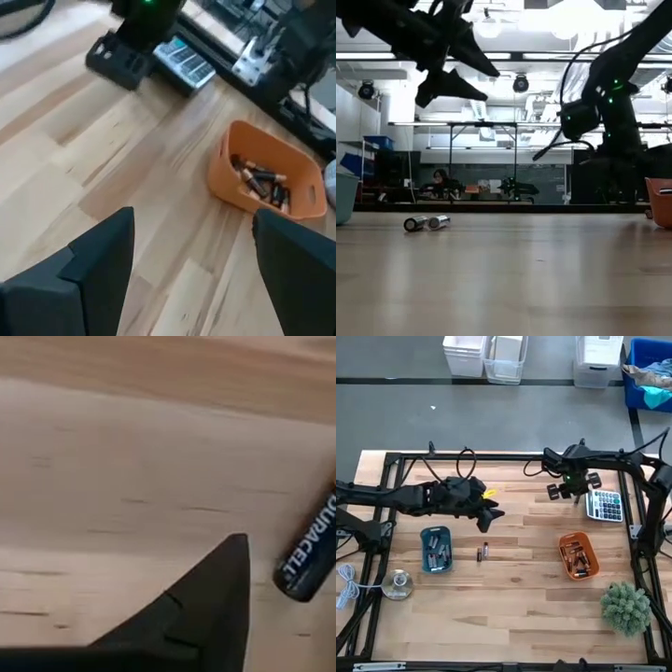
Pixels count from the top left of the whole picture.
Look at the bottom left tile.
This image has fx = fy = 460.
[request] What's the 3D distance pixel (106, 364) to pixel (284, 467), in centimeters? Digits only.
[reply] 5.4
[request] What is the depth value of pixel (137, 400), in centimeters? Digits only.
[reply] 11.6
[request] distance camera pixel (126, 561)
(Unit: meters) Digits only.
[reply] 0.134
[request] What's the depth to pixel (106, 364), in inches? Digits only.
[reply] 4.4
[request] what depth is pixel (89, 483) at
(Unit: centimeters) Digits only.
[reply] 12.4
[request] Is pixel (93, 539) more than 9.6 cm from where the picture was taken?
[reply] Yep
